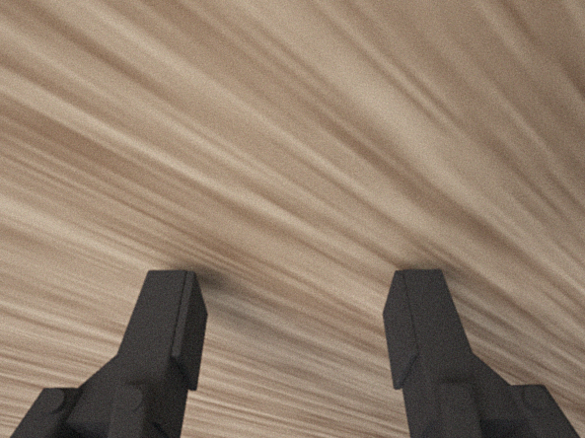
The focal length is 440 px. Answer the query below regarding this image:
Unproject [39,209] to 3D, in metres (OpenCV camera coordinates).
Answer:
(-0.057, -0.002, 0.099)

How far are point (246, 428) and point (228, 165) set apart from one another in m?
0.18

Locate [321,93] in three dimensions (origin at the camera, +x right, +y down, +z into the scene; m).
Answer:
(0.005, -0.022, 0.077)

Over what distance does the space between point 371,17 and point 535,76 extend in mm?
31

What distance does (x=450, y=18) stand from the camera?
0.07 metres

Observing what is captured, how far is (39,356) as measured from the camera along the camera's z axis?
0.515 feet

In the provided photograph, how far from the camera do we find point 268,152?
8.7 centimetres

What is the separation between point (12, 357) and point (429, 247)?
0.490 feet

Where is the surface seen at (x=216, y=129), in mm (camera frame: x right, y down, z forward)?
(-14, -17, 83)

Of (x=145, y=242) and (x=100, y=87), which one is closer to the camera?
(x=100, y=87)

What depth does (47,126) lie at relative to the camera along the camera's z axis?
83 millimetres

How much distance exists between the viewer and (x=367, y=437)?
231 millimetres

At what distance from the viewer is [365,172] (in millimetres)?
90

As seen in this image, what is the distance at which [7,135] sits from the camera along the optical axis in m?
0.08

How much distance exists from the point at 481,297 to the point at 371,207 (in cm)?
5.3

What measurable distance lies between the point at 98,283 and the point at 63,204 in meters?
0.03

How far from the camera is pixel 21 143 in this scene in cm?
8.5

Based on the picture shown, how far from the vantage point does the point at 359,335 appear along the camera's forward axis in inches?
5.69

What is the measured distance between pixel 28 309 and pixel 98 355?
34 mm

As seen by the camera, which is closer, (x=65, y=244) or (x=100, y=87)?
(x=100, y=87)
